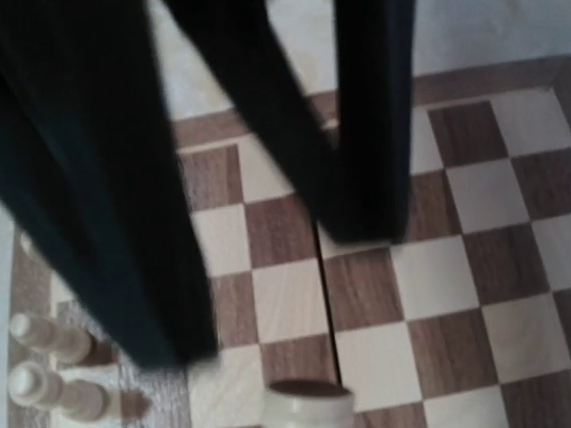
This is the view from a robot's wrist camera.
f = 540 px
Prompt: Work out how far the surface at [121, 426] is from the camera's viewpoint. Answer in a sentence.
Response: From the viewpoint of this photo, the surface at [121, 426] is 205 millimetres away.

Prompt: I want to know how far the surface at [492, 294] is from the surface at [90, 335]. Answer in a sentence.
Response: From the surface at [492, 294] to the surface at [90, 335] it is 167 millimetres.

Prompt: Guess how far the surface at [442, 157] is from the lens. Answer in a sentence.
Response: The surface at [442, 157] is at a depth of 231 millimetres.

